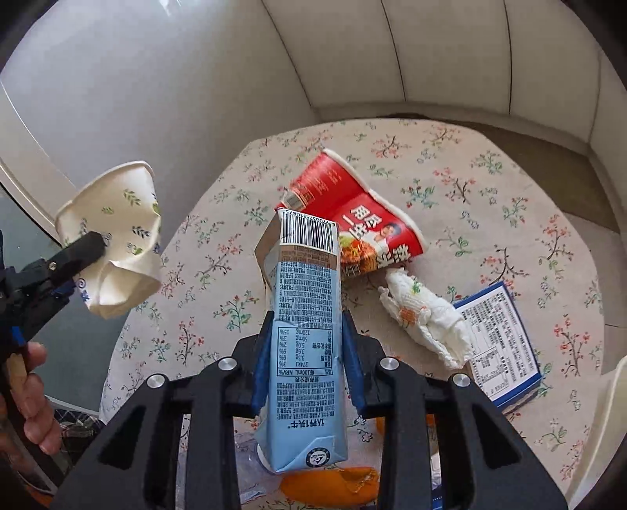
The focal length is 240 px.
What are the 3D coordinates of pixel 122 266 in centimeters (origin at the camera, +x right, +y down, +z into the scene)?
(-10.9, 0.4, 11.0)

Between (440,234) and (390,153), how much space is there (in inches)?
5.54

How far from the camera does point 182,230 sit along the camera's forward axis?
1.206ft

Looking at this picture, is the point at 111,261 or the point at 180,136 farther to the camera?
the point at 180,136

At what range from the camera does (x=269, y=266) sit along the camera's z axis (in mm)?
122

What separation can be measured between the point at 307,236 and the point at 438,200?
190 mm

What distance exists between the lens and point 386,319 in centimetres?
19.1

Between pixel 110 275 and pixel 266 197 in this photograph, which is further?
pixel 266 197

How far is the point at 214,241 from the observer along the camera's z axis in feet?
1.047

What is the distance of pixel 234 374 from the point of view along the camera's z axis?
7.1 centimetres

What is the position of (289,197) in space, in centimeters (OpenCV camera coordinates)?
(-1.8, -5.5, 20.9)

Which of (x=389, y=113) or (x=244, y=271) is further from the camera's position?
(x=389, y=113)

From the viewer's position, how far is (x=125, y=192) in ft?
0.370

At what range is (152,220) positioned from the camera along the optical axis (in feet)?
0.400

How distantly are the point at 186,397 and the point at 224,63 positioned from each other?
762 millimetres

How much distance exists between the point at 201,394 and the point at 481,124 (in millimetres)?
1036

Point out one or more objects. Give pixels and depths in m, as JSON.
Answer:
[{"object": "blue-edged box", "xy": [498, 341], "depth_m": 0.130}, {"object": "pale blue carton", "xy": [303, 313], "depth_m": 0.098}, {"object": "red noodle bowl", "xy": [352, 211], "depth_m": 0.223}, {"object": "crumpled tissue", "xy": [423, 318], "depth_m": 0.153}]

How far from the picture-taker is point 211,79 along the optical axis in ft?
1.547
